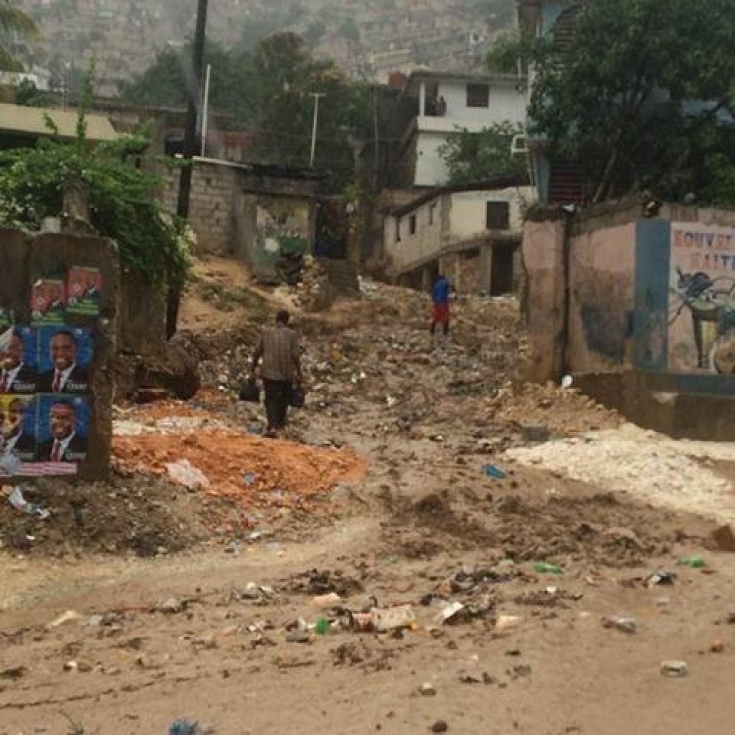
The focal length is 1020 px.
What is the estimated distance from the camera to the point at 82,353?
7.38 meters

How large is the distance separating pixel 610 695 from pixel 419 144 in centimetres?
4020

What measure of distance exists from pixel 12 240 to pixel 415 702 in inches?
187

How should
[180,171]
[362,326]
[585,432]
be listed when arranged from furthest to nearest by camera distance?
[362,326]
[180,171]
[585,432]

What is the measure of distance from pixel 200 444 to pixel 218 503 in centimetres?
106

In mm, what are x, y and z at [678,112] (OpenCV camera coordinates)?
(6531, -5360, 21359)

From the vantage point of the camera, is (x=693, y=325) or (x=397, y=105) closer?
(x=693, y=325)

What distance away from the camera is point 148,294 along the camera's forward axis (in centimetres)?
1284

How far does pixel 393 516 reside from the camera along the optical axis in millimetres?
8312

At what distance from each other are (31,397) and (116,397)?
182 inches

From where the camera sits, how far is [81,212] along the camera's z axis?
35.4 feet

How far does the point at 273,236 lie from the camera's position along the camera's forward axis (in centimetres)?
2727

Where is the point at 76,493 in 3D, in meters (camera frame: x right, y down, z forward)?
(-2.05, 0.89, 7.16)

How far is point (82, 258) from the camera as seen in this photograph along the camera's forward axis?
7.45 m

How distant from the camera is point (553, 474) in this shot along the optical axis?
33.4ft

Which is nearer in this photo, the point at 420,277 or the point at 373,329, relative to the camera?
the point at 373,329

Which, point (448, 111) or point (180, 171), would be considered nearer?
point (180, 171)

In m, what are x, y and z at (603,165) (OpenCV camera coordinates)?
(5.12, -4.40, 22.11)

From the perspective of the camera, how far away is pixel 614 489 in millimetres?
9727

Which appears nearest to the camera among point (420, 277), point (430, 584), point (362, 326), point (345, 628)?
point (345, 628)

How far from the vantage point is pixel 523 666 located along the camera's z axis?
179 inches

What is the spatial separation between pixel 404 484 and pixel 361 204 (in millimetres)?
34022

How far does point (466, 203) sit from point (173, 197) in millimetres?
11517
